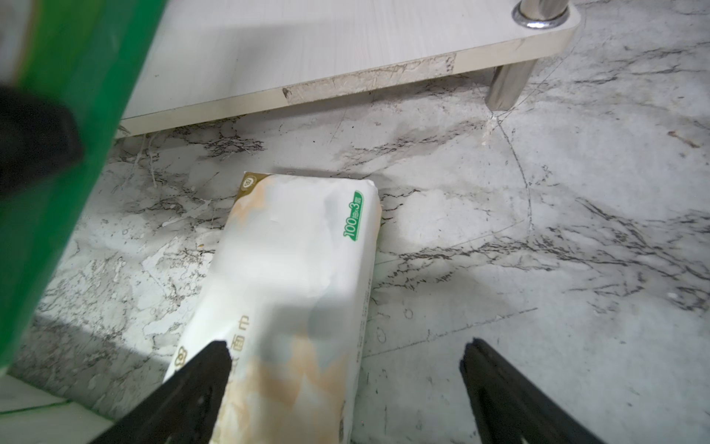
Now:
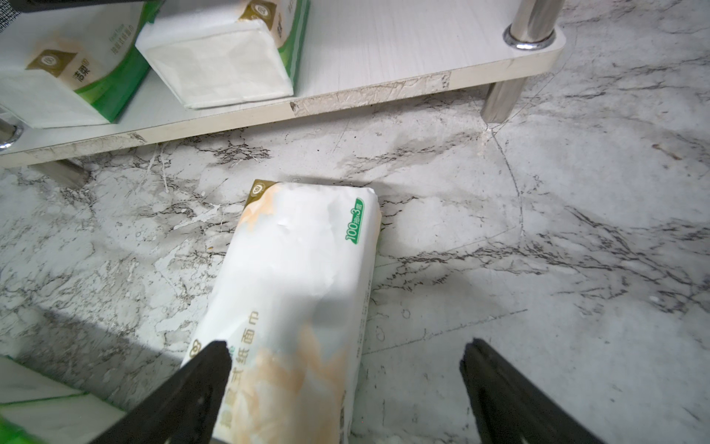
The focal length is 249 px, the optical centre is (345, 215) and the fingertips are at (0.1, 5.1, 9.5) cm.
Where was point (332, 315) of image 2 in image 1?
[329, 318]
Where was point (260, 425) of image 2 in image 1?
[251, 440]
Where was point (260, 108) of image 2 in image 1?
[251, 95]
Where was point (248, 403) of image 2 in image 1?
[238, 416]
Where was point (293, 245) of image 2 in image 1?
[286, 242]
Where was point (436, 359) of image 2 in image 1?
[441, 362]
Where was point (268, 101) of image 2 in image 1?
[259, 88]
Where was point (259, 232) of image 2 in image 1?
[250, 229]
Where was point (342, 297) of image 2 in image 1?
[341, 298]
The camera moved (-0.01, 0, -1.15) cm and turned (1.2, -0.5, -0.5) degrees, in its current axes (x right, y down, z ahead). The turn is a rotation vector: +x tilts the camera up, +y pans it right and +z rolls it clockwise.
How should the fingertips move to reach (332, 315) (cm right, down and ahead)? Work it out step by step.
Match in image 1: (329, 318)
Lens distortion: small
Corrected for the turn = (329, 318) rotated by (-1.2, 0.5, 0.5) degrees = (330, 324)
Disparity in y = 324 - 315 = 9 px, too small to triangulate
Depth by eye ≈ 12.6 cm
Right of the camera ≈ -0.7 cm
Down from the camera ≈ 4.7 cm
Offset = (right, down, depth) - fingertips = (-0.7, 4.7, 12.6) - (0.1, 5.1, 9.5) = (-0.8, -0.4, 3.1) cm
Between the fingers? no
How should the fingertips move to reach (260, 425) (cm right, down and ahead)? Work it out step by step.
Match in image 1: (251, 440)
Lens distortion: small
Corrected for the turn = (251, 440) rotated by (-1.2, 0.5, 0.5) degrees = (250, 448)
Disparity in y = 448 - 425 = 23 px
Pixels from centre = 448 - 215 = 233 px
Depth = (focal length · move down - pixels from centre · move ahead) / disparity = (249 · 0 - 233 · (-1.15)) / 23 = (0 - (-267.95)) / 23 = 267.95 / 23 = 11.7 cm
Right of the camera ≈ -4.0 cm
Down from the camera ≈ 9.2 cm
Offset = (right, down, depth) - fingertips = (-4.0, 9.2, 11.7) - (0.1, 5.1, 9.5) = (-4.1, 4.1, 2.2) cm
Between the fingers? no
